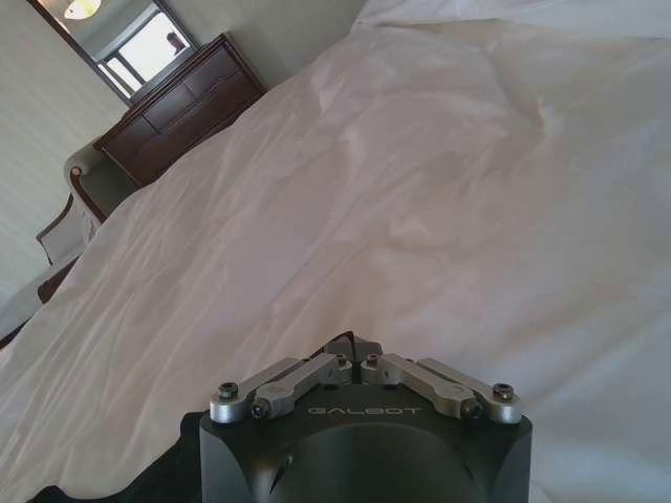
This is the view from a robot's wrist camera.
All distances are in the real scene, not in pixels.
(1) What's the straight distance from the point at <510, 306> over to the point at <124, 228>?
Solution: I'd say 116.6 cm.
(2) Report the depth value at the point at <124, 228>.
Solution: The camera is 116.6 cm from the point at <124, 228>.
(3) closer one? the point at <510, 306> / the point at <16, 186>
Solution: The point at <510, 306> is the nearer one.
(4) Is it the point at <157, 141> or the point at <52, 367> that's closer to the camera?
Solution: Should be the point at <52, 367>.
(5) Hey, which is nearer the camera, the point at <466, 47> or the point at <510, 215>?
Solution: Going with the point at <510, 215>.
